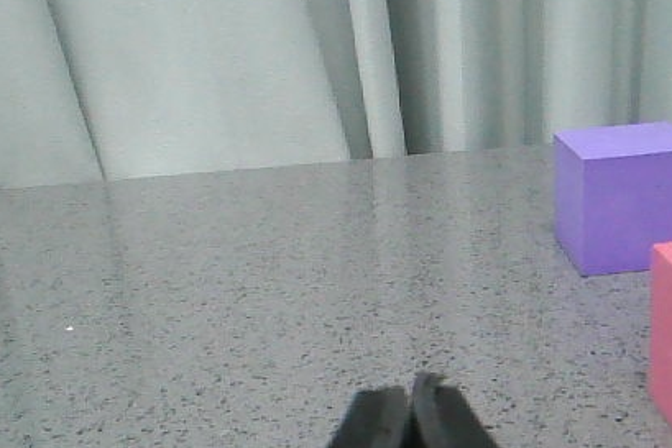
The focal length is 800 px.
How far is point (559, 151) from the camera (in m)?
0.423
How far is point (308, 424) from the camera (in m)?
0.293
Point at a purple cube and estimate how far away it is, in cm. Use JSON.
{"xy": [631, 184], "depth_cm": 37.9}
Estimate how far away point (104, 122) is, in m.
0.630
